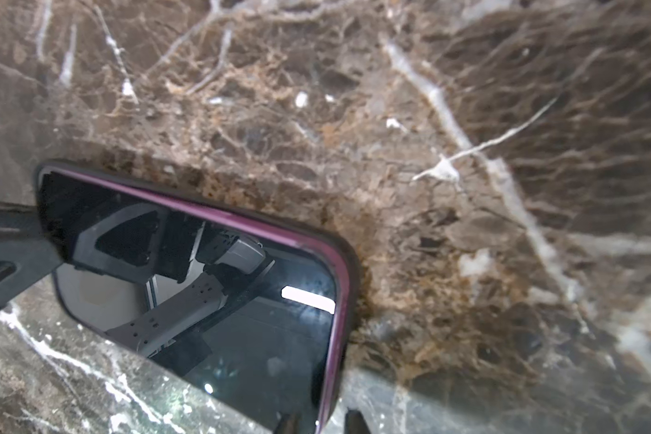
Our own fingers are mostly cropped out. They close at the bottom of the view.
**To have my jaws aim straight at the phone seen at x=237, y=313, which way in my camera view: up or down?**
Up.

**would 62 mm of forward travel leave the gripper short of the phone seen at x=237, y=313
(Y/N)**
N.

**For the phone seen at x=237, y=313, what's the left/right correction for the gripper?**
Left: 29 mm.

